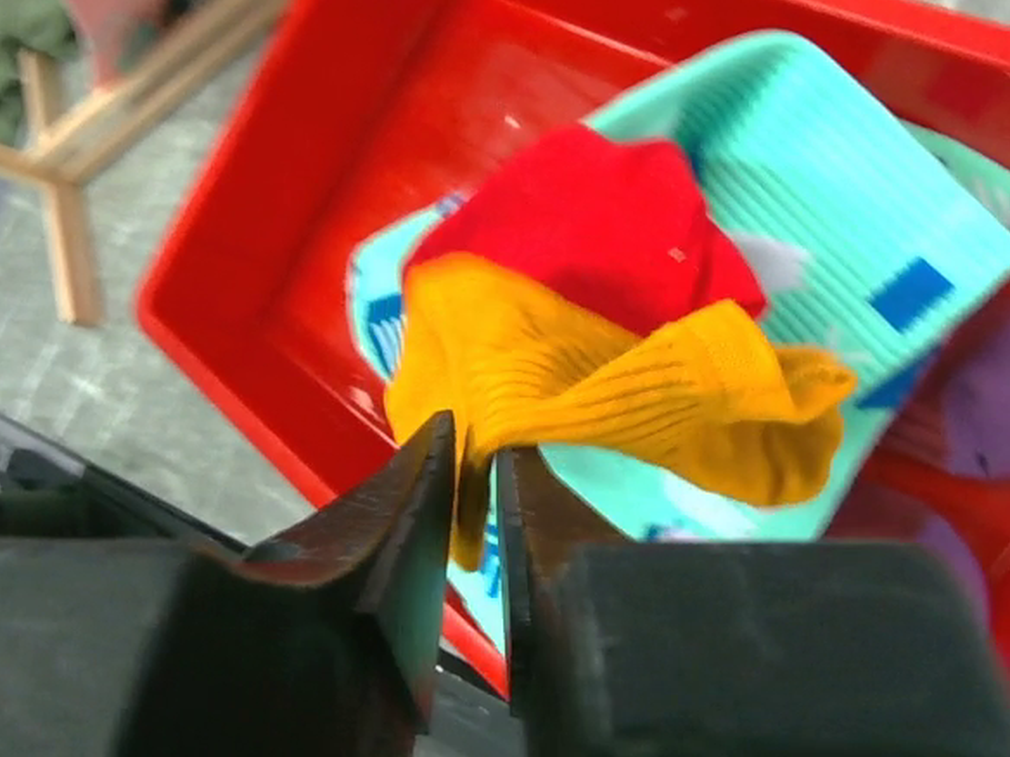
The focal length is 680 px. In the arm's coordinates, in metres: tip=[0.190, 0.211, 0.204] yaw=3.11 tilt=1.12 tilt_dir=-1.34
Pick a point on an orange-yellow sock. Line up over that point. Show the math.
Orange-yellow sock: at (716, 405)
Where the gripper would land: (615, 443)
Gap right in the image ≈ 0.050 m
Gap up in the image ≈ 0.005 m
Image right, in the arm's axes = (cos(yaw), sin(yaw)) = (cos(3.11), sin(3.11)) = (-1.000, 0.032)
Image up, in the arm's axes = (-sin(yaw), cos(yaw)) = (-0.032, -1.000)
Move = gap right * image right + gap up * image up = 0.050 * (-1.000, 0.032) + 0.005 * (-0.032, -1.000) = (-0.050, -0.003) m
New position = tip + move = (0.190, 0.211) + (-0.050, -0.003) = (0.140, 0.208) m
Length of the move = sqrt((-0.050)^2 + (-0.003)^2) = 0.050 m
Lined up before moving (within 0.02 m)? 0.050 >= 0.02, so no
